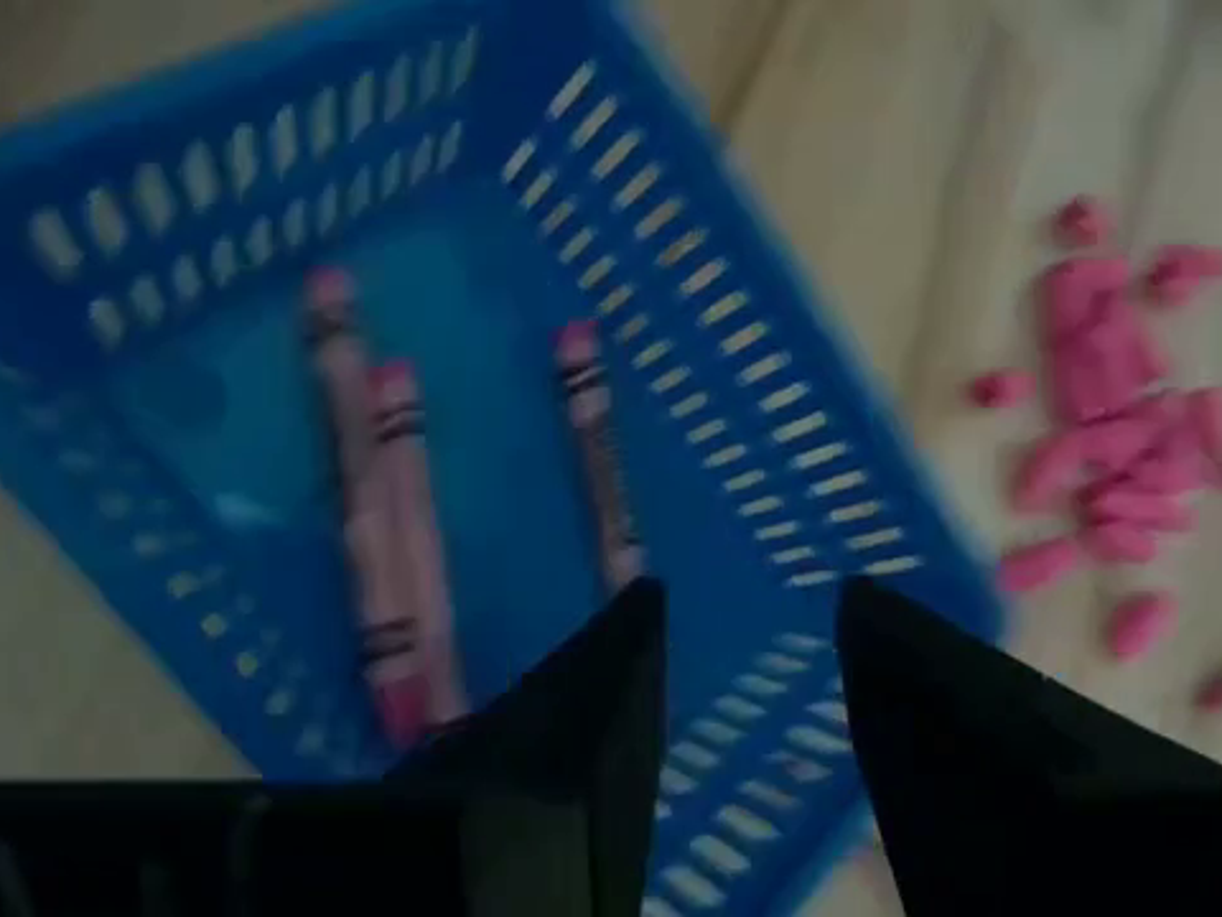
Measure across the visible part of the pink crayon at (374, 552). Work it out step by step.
Actual size ≈ 9.2 cm
Endpoints: (329, 272), (406, 744)
Size in the image = √((406 - 329)² + (744 - 272)²) = 478 px
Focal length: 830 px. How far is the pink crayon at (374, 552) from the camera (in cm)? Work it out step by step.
Distance from the camera = focal length · actual size / size in the image = 830 · 9.2 / 478 = 16.0 cm
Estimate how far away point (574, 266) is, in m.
0.181
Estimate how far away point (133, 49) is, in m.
0.157
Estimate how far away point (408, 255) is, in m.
0.172
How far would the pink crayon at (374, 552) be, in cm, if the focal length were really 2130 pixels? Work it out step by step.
Distance from the camera = focal length · actual size / size in the image = 2130 · 9.2 / 478 = 41.0 cm
